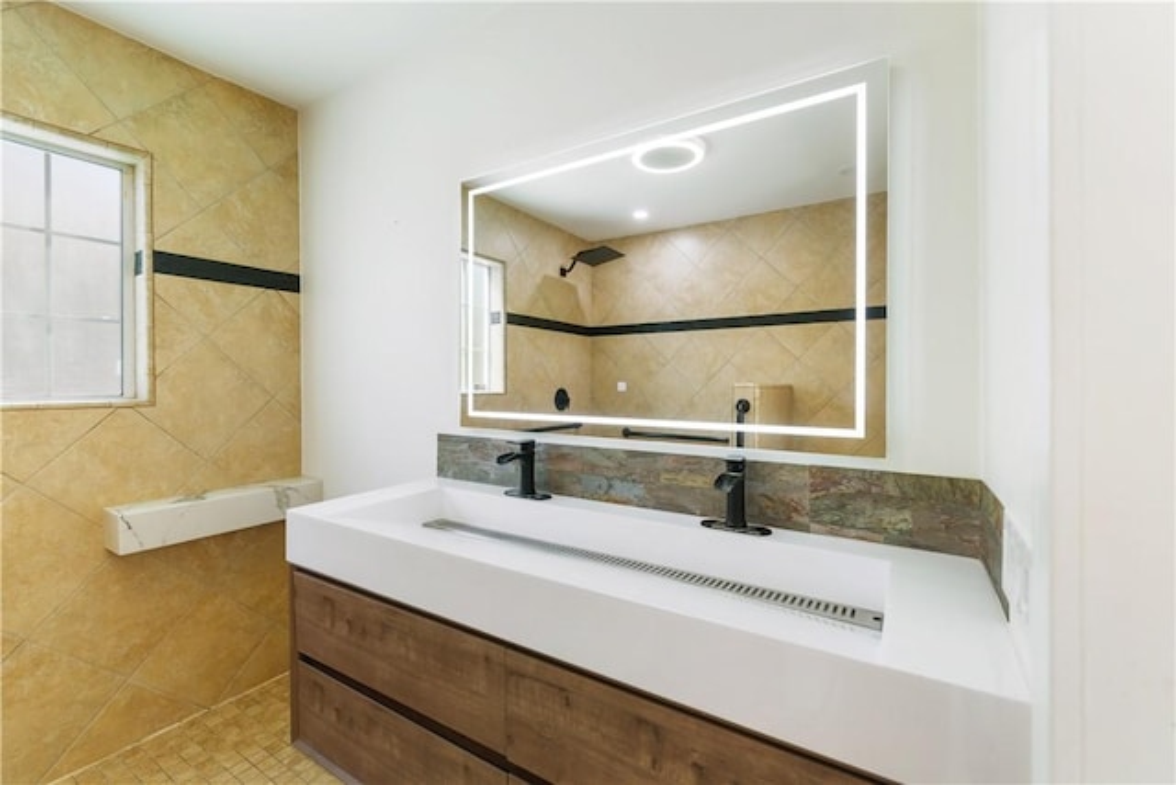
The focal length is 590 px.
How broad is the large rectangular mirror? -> I'd put it at 1.17 meters.
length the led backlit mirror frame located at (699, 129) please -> Looks like 1.28 meters.
